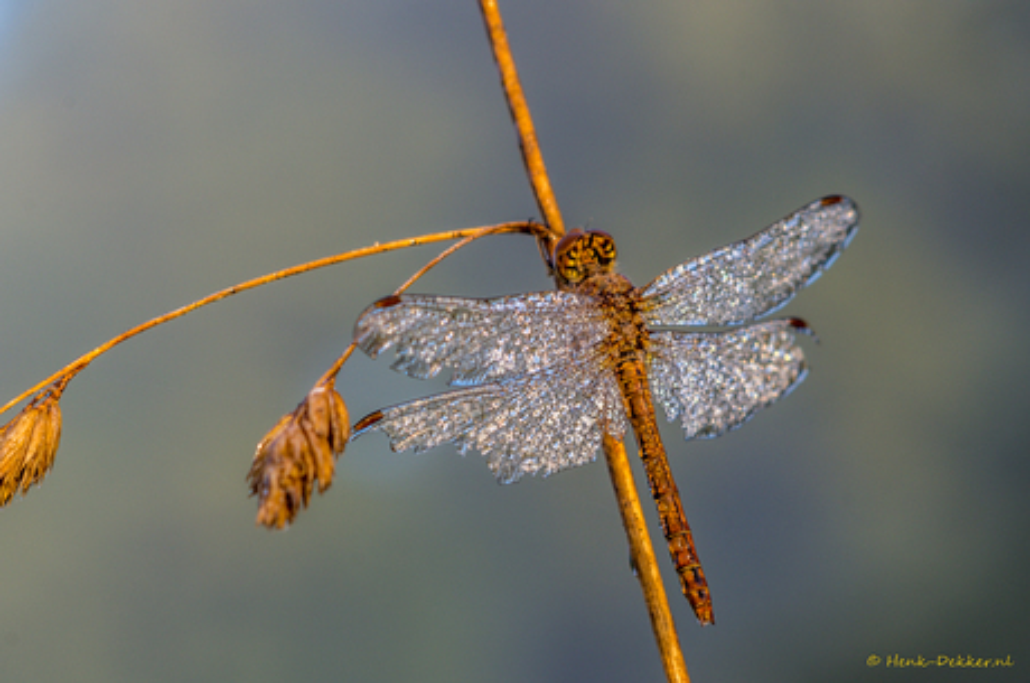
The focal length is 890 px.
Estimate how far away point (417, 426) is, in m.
0.10
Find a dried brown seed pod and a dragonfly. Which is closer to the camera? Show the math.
Dried brown seed pod: at (298, 455), depth ≈ 7.8 cm
Dragonfly: at (610, 357), depth ≈ 10.2 cm
Comparison: 7.8 < 10.2
Closer: dried brown seed pod
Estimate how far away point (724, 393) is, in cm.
10.7
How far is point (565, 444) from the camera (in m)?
0.10
